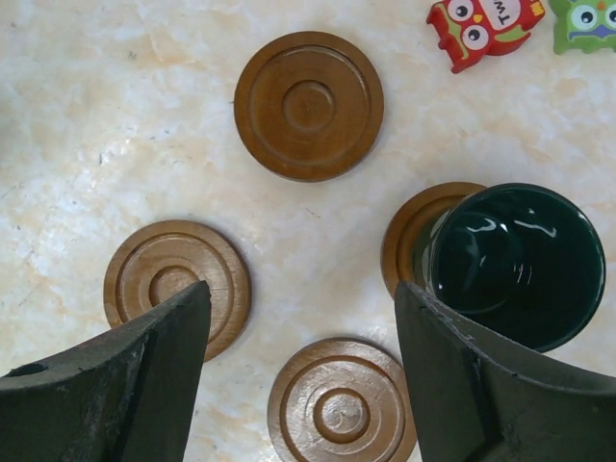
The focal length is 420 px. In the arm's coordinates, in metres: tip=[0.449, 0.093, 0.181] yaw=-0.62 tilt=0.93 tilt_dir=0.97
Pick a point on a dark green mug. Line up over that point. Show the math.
Dark green mug: at (507, 254)
Going straight down, the gripper lands at: (313, 275)
Offset right in the picture ~ 0.137 m
Offset up in the picture ~ 0.016 m
Picture right, in the arm's axes = (cos(yaw), sin(yaw)) = (cos(-0.62), sin(-0.62)) = (0.814, -0.581)
Picture up, in the arm's axes = (-sin(yaw), cos(yaw)) = (0.581, 0.814)
Move = offset right * picture right + offset up * picture up = 0.137 * (0.814, -0.581) + 0.016 * (0.581, 0.814) = (0.121, -0.067) m
Goal = tip + move = (0.449, 0.093) + (0.121, -0.067) = (0.570, 0.026) m
Length of the move = sqrt(0.121**2 + (-0.067)**2) = 0.138 m
Lined up before the move (within 0.02 m)? 0.138 >= 0.02, so no
